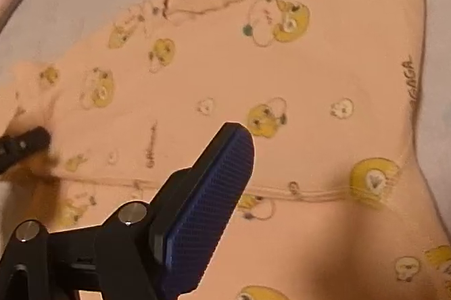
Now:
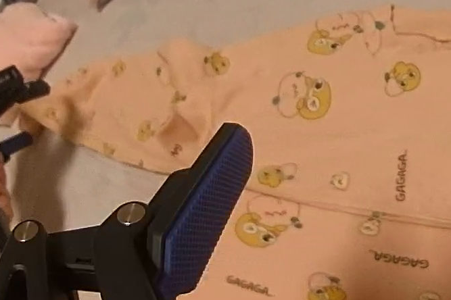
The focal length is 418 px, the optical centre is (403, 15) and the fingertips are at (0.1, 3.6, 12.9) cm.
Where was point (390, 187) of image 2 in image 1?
[143, 156]
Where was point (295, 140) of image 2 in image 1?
[89, 128]
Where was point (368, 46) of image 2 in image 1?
[145, 32]
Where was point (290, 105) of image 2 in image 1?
[89, 97]
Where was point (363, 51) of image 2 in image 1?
[142, 37]
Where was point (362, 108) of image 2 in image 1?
[132, 89]
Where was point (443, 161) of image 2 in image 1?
[184, 125]
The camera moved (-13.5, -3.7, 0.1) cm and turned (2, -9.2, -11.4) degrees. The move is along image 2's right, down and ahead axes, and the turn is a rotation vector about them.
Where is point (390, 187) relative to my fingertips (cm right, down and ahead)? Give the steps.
Match in image 1: (143, 156)
Lens distortion: too large to triangulate
Depth by eye ≈ 24.0 cm
Right of the camera ≈ -0.8 cm
Down from the camera ≈ 10.5 cm
From the fingertips = (right, down, depth) - fingertips = (-0.8, 10.5, 24.0) - (0.1, 3.6, 12.9) = (-0.9, 6.9, 11.1) cm
Is that point where the fingertips would close? no
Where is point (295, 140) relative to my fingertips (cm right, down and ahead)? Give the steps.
Match in image 1: (89, 128)
Lens distortion: too large to triangulate
Depth by eye ≈ 27.9 cm
Right of the camera ≈ -7.6 cm
Down from the camera ≈ 8.9 cm
From the fingertips = (right, down, depth) - fingertips = (-7.6, 8.9, 27.9) - (0.1, 3.6, 12.9) = (-7.7, 5.3, 15.0) cm
Is that point where the fingertips would close? no
